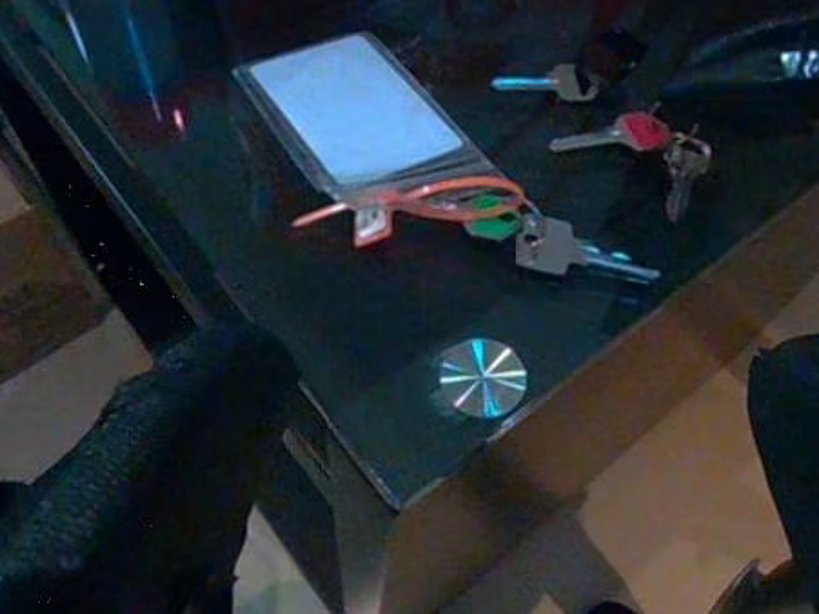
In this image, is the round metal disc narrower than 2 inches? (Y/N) Y.
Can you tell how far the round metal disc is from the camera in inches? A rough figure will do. 10
